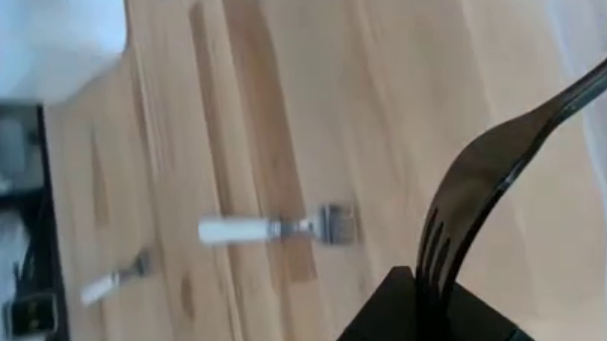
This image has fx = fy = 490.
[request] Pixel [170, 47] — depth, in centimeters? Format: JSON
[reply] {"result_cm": 43.6}
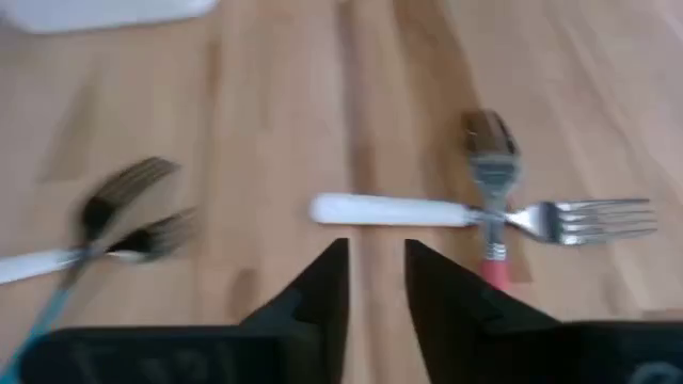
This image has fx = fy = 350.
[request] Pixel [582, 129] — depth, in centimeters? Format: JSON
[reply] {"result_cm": 20.5}
